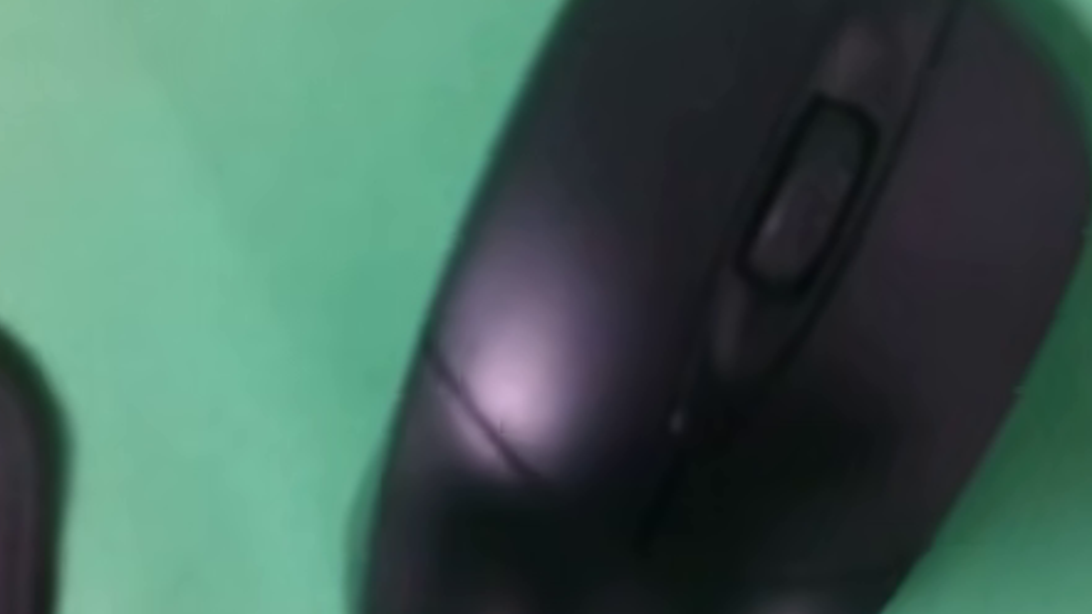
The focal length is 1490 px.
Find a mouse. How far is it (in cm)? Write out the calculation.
Pixel: (771, 243)
Edges: (466, 213), (989, 447)
Apparent size = √((989 - 466)² + (447 - 213)²) = 573 px
Physical size ≈ 5.8 cm
Depth = focal length · physical size / apparent size = 1490 · 5.8 / 573 = 15.1 cm
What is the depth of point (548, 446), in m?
0.148
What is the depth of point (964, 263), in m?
0.149
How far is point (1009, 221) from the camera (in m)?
0.149
